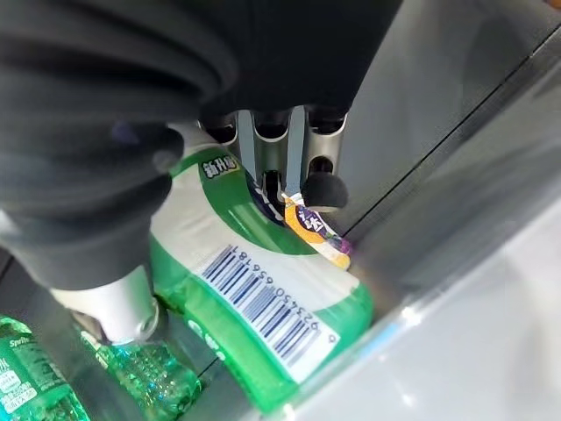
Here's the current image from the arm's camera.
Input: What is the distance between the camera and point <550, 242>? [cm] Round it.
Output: About 7cm.
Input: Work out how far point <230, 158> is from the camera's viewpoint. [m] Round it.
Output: About 0.10m.
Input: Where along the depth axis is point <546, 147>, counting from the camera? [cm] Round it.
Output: About 13cm.
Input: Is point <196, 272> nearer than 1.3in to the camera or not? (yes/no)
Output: No.
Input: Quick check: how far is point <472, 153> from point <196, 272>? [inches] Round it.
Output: About 9in.
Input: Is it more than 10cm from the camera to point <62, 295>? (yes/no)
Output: No.
